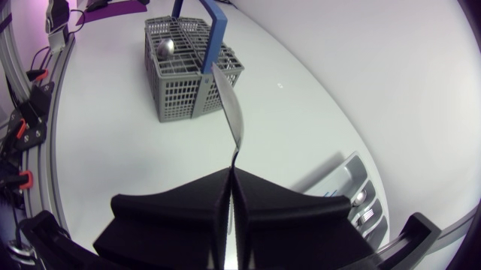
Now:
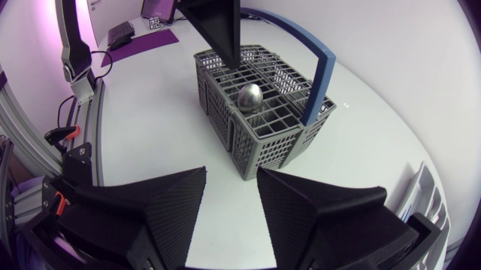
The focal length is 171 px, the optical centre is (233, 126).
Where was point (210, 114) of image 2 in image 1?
[148, 69]
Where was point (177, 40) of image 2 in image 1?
[146, 10]
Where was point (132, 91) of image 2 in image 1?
[96, 47]
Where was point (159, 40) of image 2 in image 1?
[131, 7]
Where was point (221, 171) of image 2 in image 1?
[144, 113]
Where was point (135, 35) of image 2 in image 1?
[112, 1]
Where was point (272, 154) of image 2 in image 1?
[179, 96]
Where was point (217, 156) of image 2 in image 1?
[145, 101]
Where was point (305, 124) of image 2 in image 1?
[202, 72]
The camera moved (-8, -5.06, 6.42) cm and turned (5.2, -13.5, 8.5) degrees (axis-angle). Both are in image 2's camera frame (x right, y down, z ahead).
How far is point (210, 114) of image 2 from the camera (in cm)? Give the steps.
Match in image 1: (148, 69)
Lens distortion: too large to triangulate
Depth by eye ≈ 32.6 cm
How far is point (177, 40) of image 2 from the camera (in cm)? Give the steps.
Match in image 1: (146, 10)
Lens distortion: too large to triangulate
Depth by eye ≈ 63.2 cm
